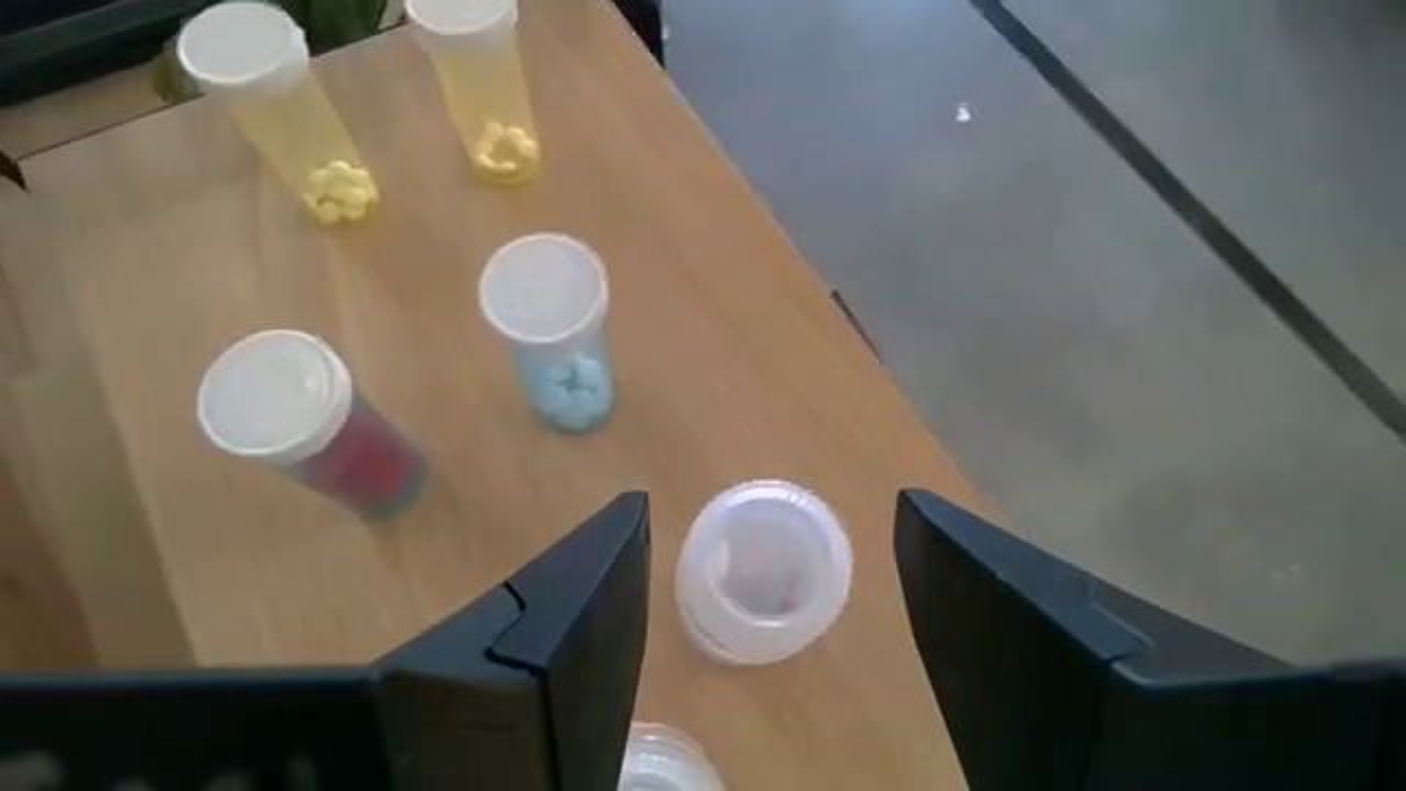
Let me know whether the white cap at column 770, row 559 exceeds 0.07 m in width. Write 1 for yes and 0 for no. 0
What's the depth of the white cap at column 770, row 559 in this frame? The camera is separated from the white cap at column 770, row 559 by 0.133 m.
